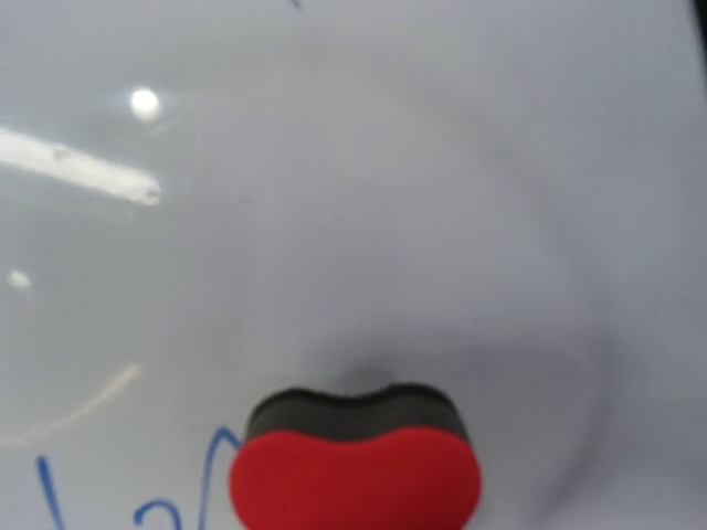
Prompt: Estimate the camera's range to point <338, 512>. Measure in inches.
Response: It's 3.2 inches away.

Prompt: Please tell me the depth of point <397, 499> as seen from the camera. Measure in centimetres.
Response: Around 8.0 centimetres.

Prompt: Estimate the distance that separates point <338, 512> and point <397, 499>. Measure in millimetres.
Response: Estimated: 9 millimetres.

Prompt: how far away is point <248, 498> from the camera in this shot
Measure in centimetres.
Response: Roughly 8.1 centimetres from the viewpoint.

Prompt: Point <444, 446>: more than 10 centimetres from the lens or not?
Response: no

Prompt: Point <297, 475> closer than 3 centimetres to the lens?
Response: no

